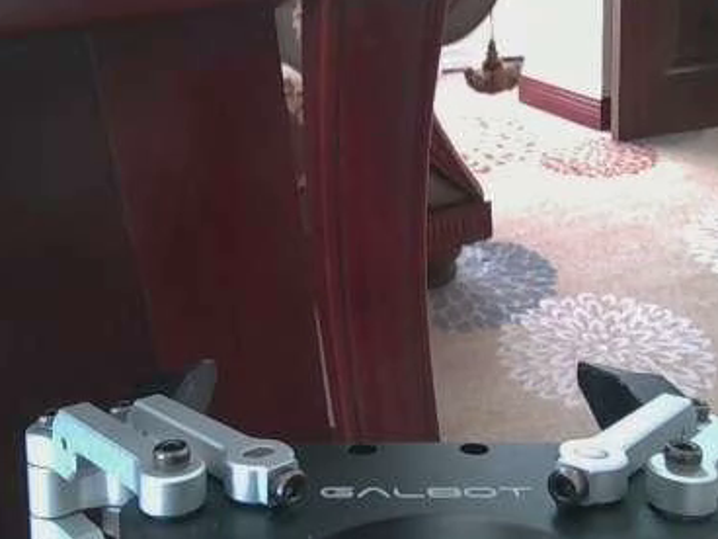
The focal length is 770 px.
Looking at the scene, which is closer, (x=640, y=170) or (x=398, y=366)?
(x=398, y=366)

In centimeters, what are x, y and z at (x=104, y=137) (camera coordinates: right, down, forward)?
(-24.9, -12.9, 73.7)

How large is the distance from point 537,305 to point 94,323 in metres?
0.785

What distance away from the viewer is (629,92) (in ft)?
6.397

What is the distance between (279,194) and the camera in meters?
0.826

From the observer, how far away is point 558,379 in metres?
1.141

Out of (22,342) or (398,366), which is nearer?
(398,366)

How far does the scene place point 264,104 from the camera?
0.790m

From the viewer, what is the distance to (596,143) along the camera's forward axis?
2.010 m

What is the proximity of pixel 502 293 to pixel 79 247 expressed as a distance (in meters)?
0.812

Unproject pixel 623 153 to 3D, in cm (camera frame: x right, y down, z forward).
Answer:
(67.8, -29.8, 192.9)

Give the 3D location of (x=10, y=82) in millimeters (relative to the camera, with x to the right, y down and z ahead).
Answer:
(-321, -172, 688)

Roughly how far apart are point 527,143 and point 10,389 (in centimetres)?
159.2

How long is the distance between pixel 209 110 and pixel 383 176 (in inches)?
15.39

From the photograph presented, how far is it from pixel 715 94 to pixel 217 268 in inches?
65.38

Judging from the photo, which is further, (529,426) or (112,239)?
(529,426)

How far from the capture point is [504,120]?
2.300m

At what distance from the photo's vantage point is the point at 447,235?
53.05 inches

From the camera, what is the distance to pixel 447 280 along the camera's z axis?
4.698 ft

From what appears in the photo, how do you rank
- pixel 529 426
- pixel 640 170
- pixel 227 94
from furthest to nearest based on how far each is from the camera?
pixel 640 170
pixel 529 426
pixel 227 94

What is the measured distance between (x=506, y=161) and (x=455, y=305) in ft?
2.464

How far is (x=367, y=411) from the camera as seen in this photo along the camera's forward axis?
1.698ft

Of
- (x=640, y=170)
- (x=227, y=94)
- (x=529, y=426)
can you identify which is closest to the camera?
(x=227, y=94)
